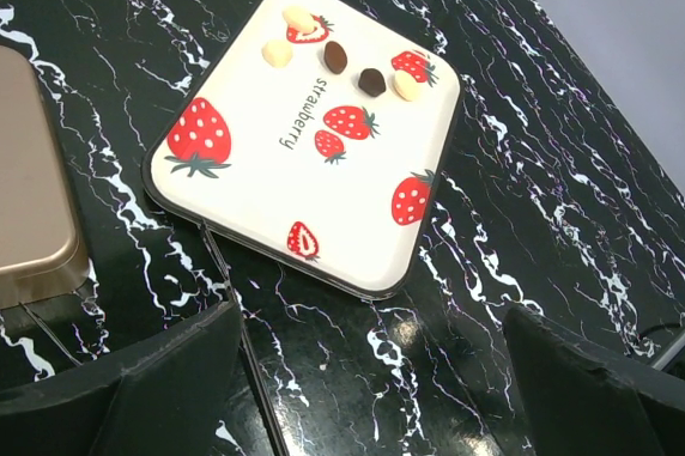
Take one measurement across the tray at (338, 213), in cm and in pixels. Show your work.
Real size ≈ 26.6 cm
Edges: (202, 80), (435, 187)
Size in pixels = √((435 − 202)² + (187 − 80)²) = 256 px
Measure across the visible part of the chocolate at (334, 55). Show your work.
Real size ≈ 3.4 cm
Edges: (328, 44), (342, 71)
Size in pixels = √((342 − 328)² + (71 − 44)²) = 30 px
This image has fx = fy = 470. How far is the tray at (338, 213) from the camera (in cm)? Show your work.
Depth = focal length × real size / size in pixels = 470 × 26.6 / 256 = 48.8 cm
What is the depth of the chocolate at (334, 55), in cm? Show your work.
Depth = focal length × real size / size in pixels = 470 × 3.4 / 30 = 53.3 cm
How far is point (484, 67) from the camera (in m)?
0.654
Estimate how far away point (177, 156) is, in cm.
43.1
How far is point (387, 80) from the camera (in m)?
0.567
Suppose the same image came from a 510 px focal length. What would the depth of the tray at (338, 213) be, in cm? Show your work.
Depth = focal length × real size / size in pixels = 510 × 26.6 / 256 = 53.0 cm
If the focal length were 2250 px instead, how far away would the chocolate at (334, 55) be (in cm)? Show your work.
Depth = focal length × real size / size in pixels = 2250 × 3.4 / 30 = 255.0 cm
